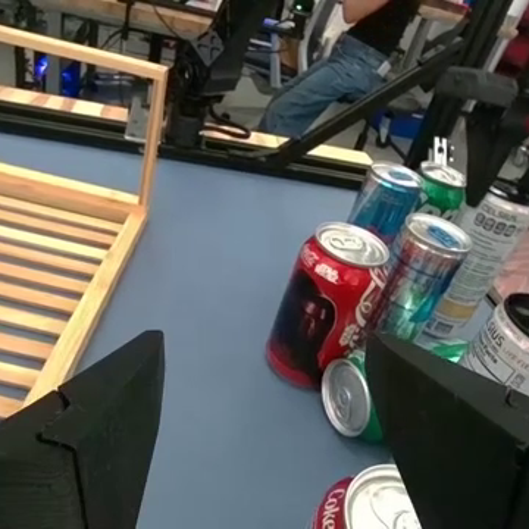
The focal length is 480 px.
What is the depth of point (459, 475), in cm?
7.1
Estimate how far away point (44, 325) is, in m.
0.372
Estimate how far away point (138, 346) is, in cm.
9.6
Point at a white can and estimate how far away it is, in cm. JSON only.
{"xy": [492, 222], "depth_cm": 40.4}
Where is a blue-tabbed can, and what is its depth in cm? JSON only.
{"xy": [385, 203], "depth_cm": 41.8}
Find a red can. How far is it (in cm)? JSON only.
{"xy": [340, 272], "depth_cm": 32.5}
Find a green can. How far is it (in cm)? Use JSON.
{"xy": [441, 200], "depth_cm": 48.2}
